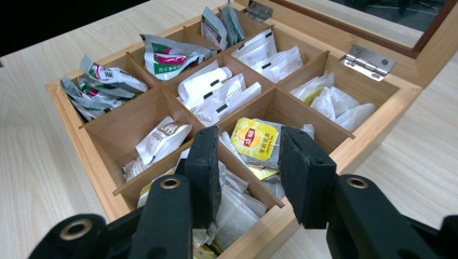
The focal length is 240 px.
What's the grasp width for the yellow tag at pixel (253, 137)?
3.1 centimetres
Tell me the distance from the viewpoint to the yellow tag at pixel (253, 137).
17.5 centimetres
